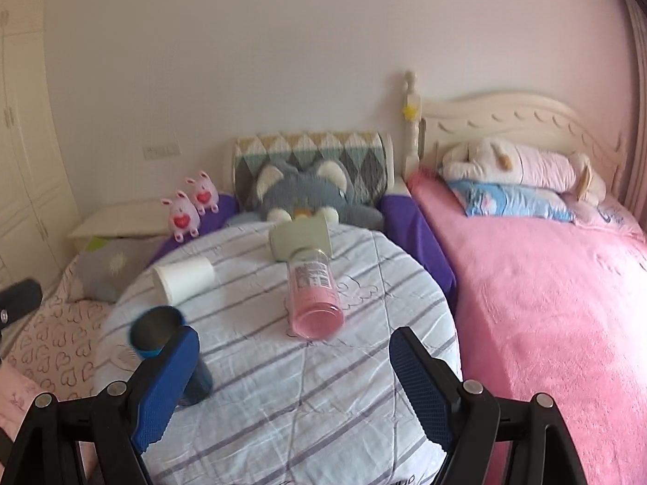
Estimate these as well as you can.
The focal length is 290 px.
Suppose a pointer is wrongly resting on the white cup at (x=183, y=280) instead of the plush toy at (x=284, y=194). To fix it, should it slide right or left in the picture?
A) right
B) left
A

Is it wrong to say that the white cup at (x=183, y=280) sits left of the plush toy at (x=284, y=194) from the camera's point of view?
A) no
B) yes
A

In a depth map from this camera where larger values mean farther, would the white cup at (x=183, y=280) have a smaller value than the plush toy at (x=284, y=194)?
A) yes
B) no
A

